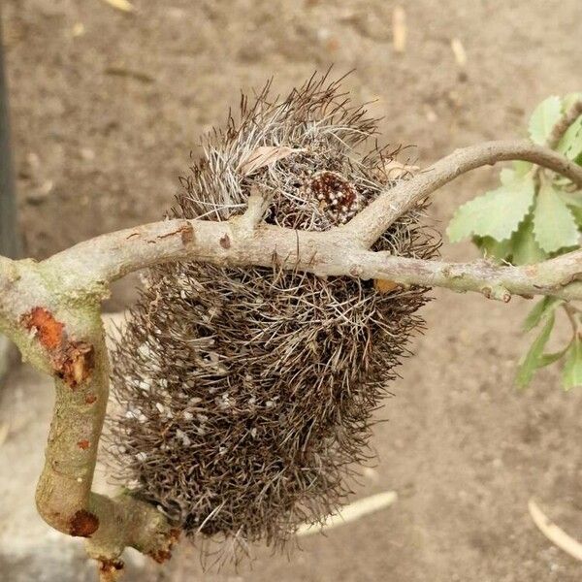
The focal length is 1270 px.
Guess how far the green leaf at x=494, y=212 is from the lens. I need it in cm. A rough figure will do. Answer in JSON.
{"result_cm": 46}
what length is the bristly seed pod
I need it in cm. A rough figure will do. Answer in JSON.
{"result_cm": 15}
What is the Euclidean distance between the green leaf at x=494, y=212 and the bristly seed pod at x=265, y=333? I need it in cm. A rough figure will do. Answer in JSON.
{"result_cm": 12}
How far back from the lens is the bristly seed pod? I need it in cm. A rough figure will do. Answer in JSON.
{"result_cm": 38}
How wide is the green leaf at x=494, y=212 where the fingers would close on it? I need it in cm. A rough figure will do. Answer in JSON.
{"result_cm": 2}
